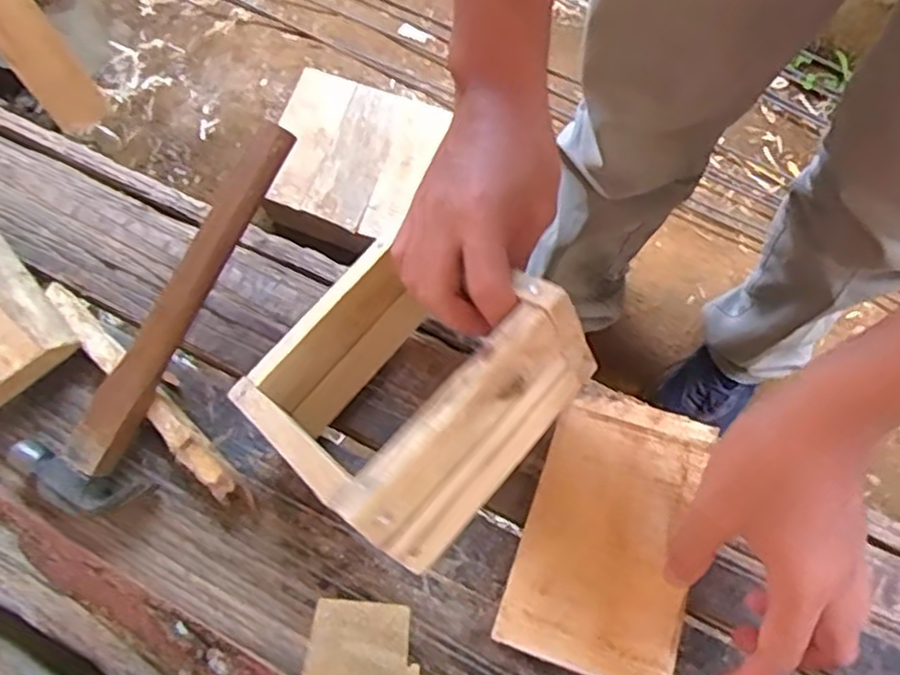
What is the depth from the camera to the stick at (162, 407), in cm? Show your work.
Edge pixels: (46, 286), (231, 492)
True size across the line of sight ≈ 18.6 cm
Size in pixels = √((231 − 46)² + (492 − 286)²) = 277 px
Focal length ≈ 720 px
Depth = focal length × true size ÷ size in pixels = 720 × 18.6 ÷ 277 = 48.3 cm
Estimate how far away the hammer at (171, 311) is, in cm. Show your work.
Edge pixels: (295, 140), (34, 477)
True size across the line of sight ≈ 27.4 cm
Size in pixels = √((295 − 34)² + (477 − 140)²) = 426 px
Depth = focal length × true size ÷ size in pixels = 720 × 27.4 ÷ 426 = 46.3 cm
